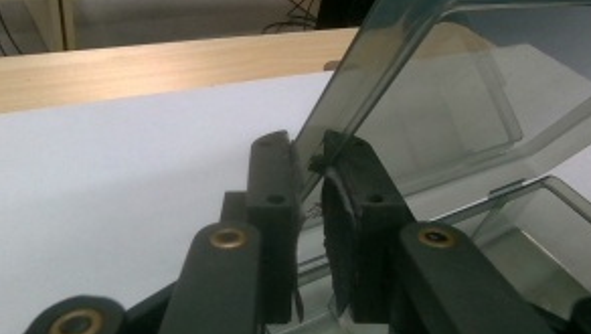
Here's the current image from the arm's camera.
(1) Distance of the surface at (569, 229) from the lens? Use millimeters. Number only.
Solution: 253
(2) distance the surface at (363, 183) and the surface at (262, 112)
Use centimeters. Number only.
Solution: 23
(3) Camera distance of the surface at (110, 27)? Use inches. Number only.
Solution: 65
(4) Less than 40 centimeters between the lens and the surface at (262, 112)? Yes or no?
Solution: yes
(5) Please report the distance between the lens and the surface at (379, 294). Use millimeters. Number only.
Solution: 78
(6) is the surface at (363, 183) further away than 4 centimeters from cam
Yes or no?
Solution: yes
